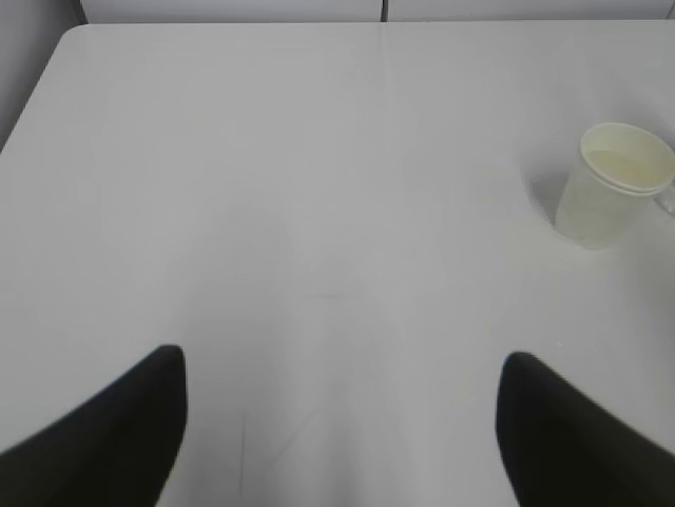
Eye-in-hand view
> From this vantage point, how far off is the cup seen at (614, 185)? [cm]
Approximately 37.7 cm
> distance from camera to the surface at (181, 308)? [cm]
Approximately 39.7 cm
> The cup seen at (614, 185) is how far from the surface at (369, 400)? [cm]
Approximately 23.2 cm
> whats closer to the camera the surface at (467, 376) or the surface at (602, 112)
The surface at (467, 376)
> whether the surface at (369, 400) is farther from the viewer than the surface at (377, 130)
No
> Estimate how far from the lens the surface at (230, 420) is. [cm]
Approximately 34.3 cm
> Quick one: depth of the surface at (399, 367)? [cm]
Approximately 36.8 cm
> I'm wondering how far the surface at (467, 376) is from the surface at (181, 308). [cm]
Approximately 21.7 cm
